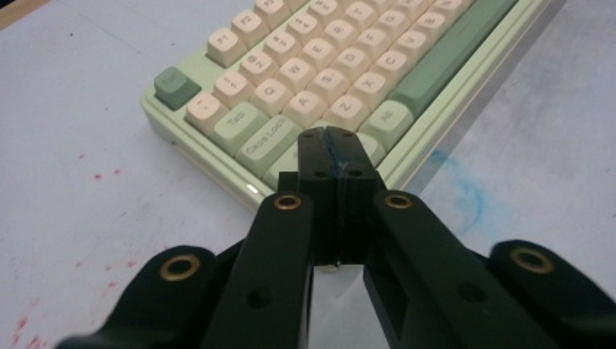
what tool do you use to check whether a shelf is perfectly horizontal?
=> a spirit level
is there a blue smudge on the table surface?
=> yes, there is
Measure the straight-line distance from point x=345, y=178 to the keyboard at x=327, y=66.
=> That's roughly 105mm.
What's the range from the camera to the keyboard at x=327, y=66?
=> Approximately 172mm.
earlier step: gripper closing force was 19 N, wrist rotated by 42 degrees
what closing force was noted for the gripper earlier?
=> the closing force was 19 N.
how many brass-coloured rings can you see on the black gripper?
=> there are four brass-coloured rings on it.
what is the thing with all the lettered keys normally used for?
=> it's used for typing on a computer.
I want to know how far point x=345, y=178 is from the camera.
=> It's roughly 86mm from the lens.
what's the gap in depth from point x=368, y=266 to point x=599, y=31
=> It's 104mm farther away.
